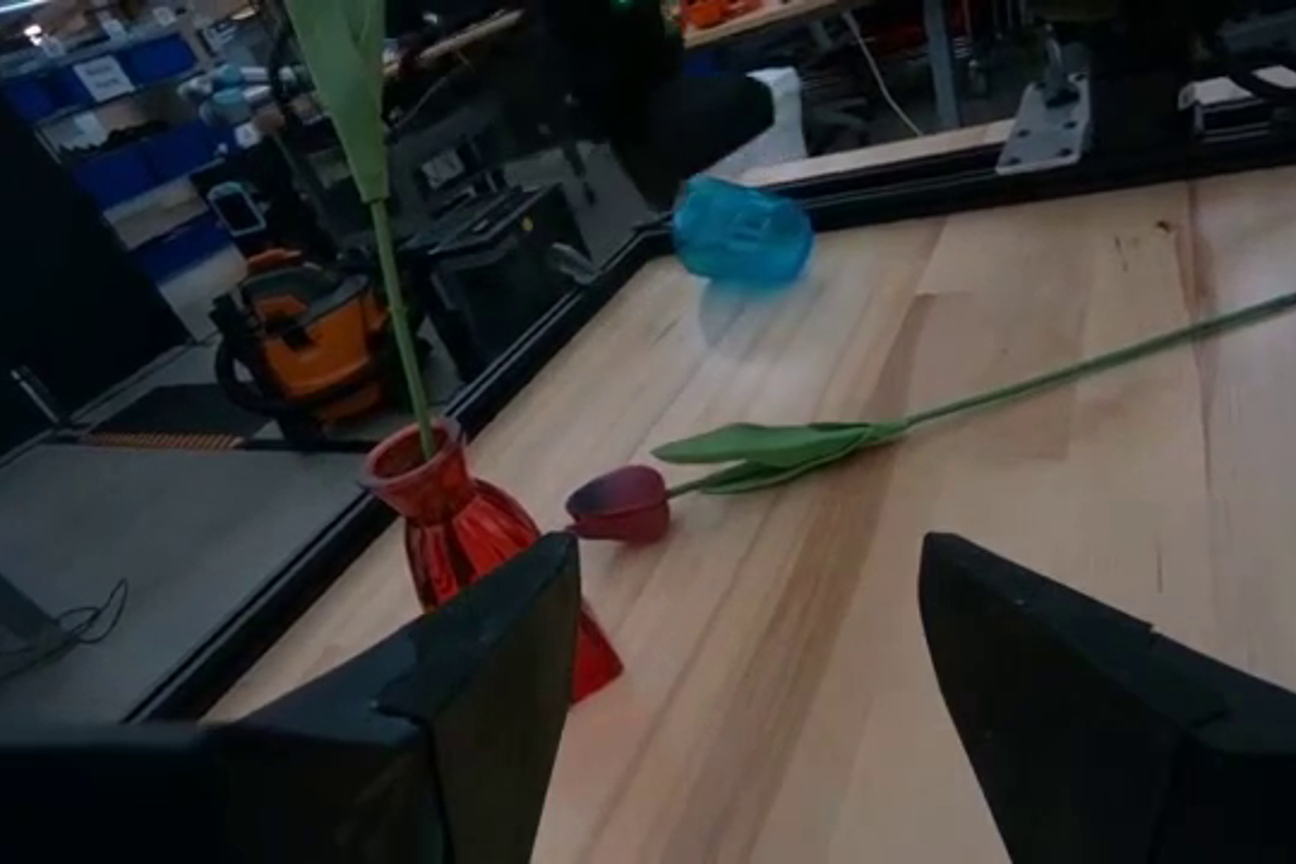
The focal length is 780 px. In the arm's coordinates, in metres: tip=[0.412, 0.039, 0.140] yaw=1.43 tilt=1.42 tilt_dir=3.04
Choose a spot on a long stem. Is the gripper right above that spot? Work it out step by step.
Long stem: pixel (1254, 313)
Going straight down, the gripper lands: below the picture
Offset right in the picture ≈ 0.213 m
Offset up in the picture ≈ 0.235 m
Picture right, in the arm's axes = (cos(yaw), sin(yaw)) = (cos(1.43), sin(1.43)) = (0.140, 0.990)
Picture up, in the arm's axes = (-sin(yaw), cos(yaw)) = (-0.990, 0.140)
Move = offset right · picture right + offset up · picture up = 0.213 · (0.140, 0.990) + 0.235 · (-0.990, 0.140) = (-0.203, 0.244) m
Goal = tip + move = (0.412, 0.039) + (-0.203, 0.244) = (0.209, 0.283) m
Length of the move = √((-0.203)² + 0.244²) = 0.317 m
Lined up (within 0.02 m)? 0.317 ≥ 0.02, so no
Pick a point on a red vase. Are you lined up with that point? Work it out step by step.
Red vase: pixel (471, 529)
Going straight down, the gripper lands: below the picture
Offset right in the picture ≈ -0.103 m
Offset up in the picture ≈ 0.125 m
Picture right, in the arm's axes = (cos(yaw), sin(yaw)) = (cos(1.43), sin(1.43)) = (0.140, 0.990)
Picture up, in the arm's axes = (-sin(yaw), cos(yaw)) = (-0.990, 0.140)
Move = offset right · picture right + offset up · picture up = -0.103 · (0.140, 0.990) + 0.125 · (-0.990, 0.140) = (-0.138, -0.084) m
Goal = tip + move = (0.412, 0.039) + (-0.138, -0.084) = (0.274, -0.045) m
Length of the move = √((-0.138)² + (-0.084)²) = 0.162 m
Lined up (within 0.02 m)? 0.162 ≥ 0.02, so no
